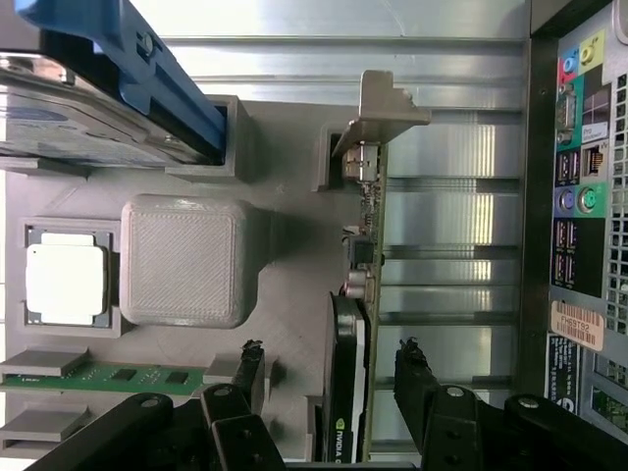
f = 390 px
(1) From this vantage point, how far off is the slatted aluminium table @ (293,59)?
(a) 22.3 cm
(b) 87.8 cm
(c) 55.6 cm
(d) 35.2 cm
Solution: a
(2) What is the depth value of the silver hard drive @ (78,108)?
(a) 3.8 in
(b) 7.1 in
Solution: a
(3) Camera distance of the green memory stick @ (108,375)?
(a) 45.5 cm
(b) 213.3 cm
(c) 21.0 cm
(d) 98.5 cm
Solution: c
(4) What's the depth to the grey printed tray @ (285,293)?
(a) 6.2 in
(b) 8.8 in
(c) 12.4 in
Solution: b
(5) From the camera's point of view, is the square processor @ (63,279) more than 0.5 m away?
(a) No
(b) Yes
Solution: a
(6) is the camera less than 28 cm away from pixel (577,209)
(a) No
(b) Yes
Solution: b
